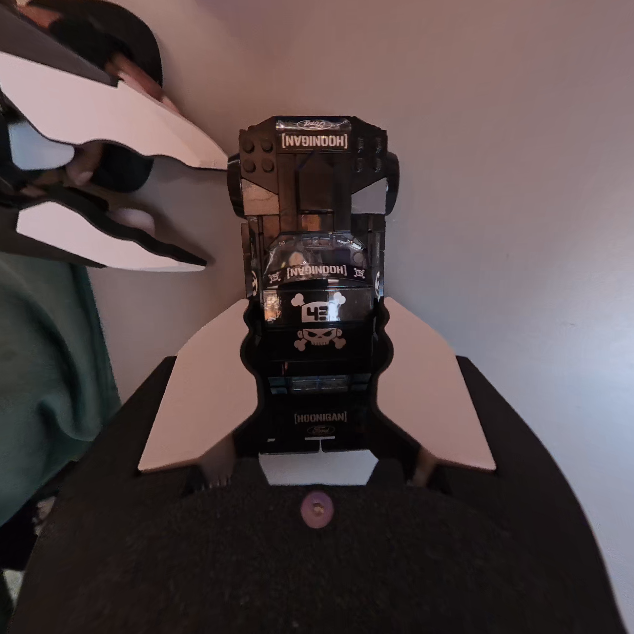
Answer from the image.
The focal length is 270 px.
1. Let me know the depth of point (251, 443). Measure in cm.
7.2 cm
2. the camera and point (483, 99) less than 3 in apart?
no
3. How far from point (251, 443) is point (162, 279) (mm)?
226 mm
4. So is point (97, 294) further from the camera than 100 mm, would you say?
yes
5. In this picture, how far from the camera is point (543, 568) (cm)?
4.5 cm
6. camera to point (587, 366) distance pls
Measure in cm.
12.5 cm
